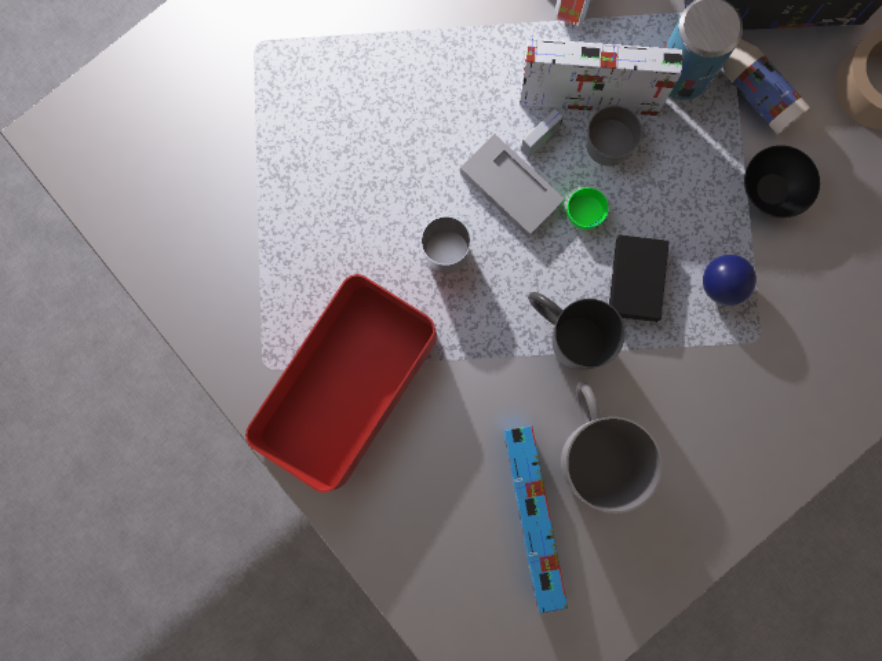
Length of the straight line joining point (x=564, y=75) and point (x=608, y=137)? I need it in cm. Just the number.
11.1
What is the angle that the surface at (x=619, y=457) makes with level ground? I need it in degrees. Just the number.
0
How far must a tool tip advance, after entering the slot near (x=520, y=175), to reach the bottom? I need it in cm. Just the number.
0.6
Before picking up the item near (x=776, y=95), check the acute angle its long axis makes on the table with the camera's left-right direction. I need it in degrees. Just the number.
52
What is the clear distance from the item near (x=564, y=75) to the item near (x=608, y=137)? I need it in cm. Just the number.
0.8
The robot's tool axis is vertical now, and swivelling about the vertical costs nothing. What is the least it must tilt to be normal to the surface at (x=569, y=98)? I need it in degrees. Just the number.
90
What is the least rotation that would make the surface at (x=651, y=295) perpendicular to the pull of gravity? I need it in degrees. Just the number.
0
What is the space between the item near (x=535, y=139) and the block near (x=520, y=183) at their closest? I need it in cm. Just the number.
1.2
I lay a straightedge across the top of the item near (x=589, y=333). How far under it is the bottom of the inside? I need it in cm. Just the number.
9.4
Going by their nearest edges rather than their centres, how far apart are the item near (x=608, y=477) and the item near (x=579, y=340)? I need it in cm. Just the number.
1.2
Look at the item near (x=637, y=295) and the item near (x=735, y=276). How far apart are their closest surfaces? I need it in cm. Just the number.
4.0
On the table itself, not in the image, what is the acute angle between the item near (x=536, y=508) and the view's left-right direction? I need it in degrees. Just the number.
80
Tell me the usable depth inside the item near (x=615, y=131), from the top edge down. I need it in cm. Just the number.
3.3
